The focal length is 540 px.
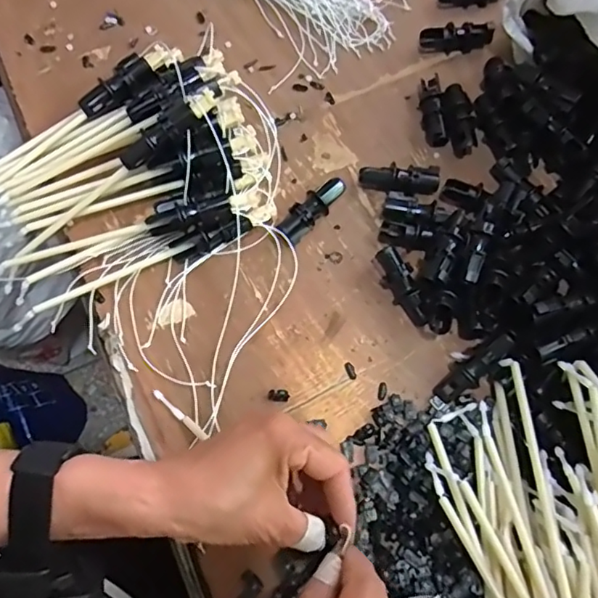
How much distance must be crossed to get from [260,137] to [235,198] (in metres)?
0.08

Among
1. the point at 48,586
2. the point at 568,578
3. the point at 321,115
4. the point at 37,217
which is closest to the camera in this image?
the point at 48,586

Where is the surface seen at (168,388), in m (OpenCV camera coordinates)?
(-0.097, 0.067, 0.406)

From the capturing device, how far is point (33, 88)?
0.50 m

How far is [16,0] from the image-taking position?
527 millimetres

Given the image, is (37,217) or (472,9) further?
(472,9)

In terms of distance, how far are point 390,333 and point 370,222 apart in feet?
0.33

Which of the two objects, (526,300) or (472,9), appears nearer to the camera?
(526,300)

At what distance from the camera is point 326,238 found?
0.46 m

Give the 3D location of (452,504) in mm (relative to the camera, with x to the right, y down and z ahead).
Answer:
(105, 140, 373)

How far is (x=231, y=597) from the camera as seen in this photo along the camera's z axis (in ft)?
1.20

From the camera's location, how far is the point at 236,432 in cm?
30.1

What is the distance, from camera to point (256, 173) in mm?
461

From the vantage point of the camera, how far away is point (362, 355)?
424mm

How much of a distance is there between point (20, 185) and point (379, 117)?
1.024ft

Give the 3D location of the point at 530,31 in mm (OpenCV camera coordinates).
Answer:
(210, -243, 495)

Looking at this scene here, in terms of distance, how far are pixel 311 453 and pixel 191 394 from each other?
13.8cm

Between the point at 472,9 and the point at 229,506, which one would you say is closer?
the point at 229,506

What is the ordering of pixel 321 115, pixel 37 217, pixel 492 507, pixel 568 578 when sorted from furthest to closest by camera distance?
1. pixel 321 115
2. pixel 37 217
3. pixel 492 507
4. pixel 568 578

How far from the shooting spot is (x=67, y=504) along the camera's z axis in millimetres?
271

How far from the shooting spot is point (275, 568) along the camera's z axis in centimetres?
37.2

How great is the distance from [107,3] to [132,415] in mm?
400

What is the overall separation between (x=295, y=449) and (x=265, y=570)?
0.13 m
